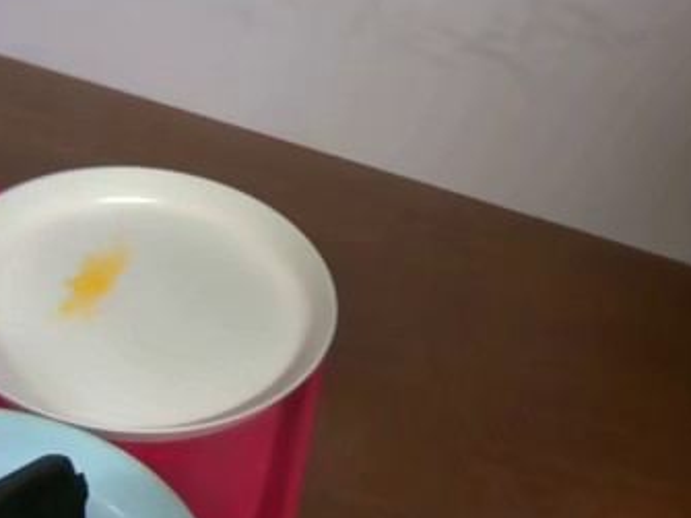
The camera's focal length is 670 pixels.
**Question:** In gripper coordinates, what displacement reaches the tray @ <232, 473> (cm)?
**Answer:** In the end effector's own frame, reaching the tray @ <232, 473> takes a move of 7 centimetres to the left, 14 centimetres down and 15 centimetres forward.

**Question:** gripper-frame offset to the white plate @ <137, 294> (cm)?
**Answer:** It's 14 centimetres to the left, 10 centimetres down and 23 centimetres forward.

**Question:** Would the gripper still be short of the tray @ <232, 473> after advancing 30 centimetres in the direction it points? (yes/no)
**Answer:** no

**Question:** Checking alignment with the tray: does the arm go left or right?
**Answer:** I'm going with left.

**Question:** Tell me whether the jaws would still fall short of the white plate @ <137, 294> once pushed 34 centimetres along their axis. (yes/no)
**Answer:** no

